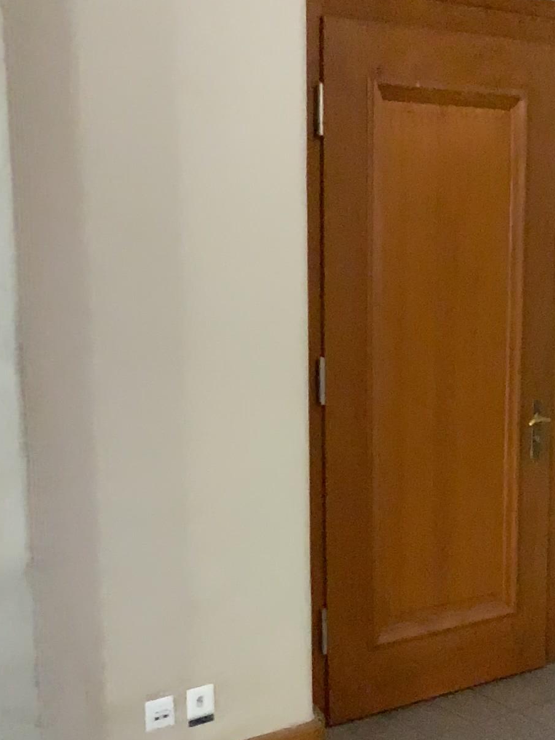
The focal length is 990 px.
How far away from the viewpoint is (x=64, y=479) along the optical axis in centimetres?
254

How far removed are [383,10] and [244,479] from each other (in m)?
1.65

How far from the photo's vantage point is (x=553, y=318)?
380 centimetres

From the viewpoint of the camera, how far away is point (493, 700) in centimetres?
364

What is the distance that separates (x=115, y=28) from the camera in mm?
2528

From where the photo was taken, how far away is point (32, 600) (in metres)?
2.44

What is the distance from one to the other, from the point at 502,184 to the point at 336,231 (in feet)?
2.48

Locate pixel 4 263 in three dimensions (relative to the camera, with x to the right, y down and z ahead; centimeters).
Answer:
(-66, -26, 238)

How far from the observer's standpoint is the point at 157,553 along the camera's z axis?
2695 millimetres

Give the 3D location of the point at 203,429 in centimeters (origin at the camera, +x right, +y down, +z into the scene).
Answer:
(-21, 17, 274)

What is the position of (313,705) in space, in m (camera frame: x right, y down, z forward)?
(0.11, 1.04, 3.02)

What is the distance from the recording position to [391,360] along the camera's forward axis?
3476 millimetres

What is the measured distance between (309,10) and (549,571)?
2279mm

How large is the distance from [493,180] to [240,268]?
133 centimetres

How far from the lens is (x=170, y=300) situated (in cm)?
267

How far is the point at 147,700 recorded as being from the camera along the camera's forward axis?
2.71m

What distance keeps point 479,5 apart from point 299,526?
196 centimetres
